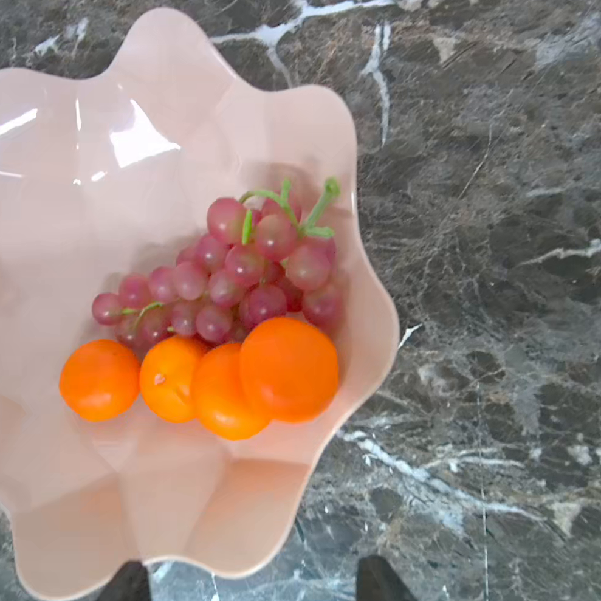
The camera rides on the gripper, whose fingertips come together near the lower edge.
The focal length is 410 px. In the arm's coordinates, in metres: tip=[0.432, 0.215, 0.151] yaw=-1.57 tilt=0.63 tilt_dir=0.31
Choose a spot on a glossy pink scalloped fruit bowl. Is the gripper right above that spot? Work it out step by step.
Glossy pink scalloped fruit bowl: pixel (50, 290)
Where the gripper would land: (290, 502)
Error right in the picture ≈ -0.152 m
Error up in the picture ≈ 0.102 m
Picture right, in the arm's axes = (cos(yaw), sin(yaw)) = (cos(-1.57), sin(-1.57)) = (0.001, -1.000)
Picture up, in the arm's axes = (-sin(yaw), cos(yaw)) = (1.000, 0.001)
Move = error right × picture right + error up × picture up = -0.152 × (0.001, -1.000) + 0.102 × (1.000, 0.001) = (0.102, 0.152) m
New position = tip + move = (0.432, 0.215) + (0.102, 0.152) = (0.534, 0.367) m
Distance to move = √(0.102² + 0.152²) = 0.183 m
Lined up (within 0.02 m)? 0.183 ≥ 0.02, so no
